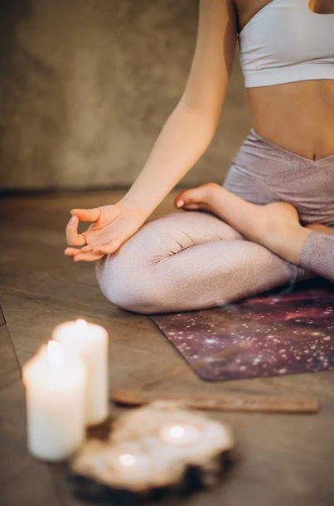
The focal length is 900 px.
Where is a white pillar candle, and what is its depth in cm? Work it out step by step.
Pixel: (55, 403)
Edges: (53, 341), (55, 460)
Size in the image = sqrt((55 - 53)^2 + (460 - 341)^2) = 119 px
Physical size ≈ 13.5 cm
Distance from the camera = focal length * physical size / size in the image = 900 * 13.5 / 119 = 102.1 cm
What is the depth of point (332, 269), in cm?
141.7
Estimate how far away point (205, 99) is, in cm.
149.2
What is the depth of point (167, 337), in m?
1.325
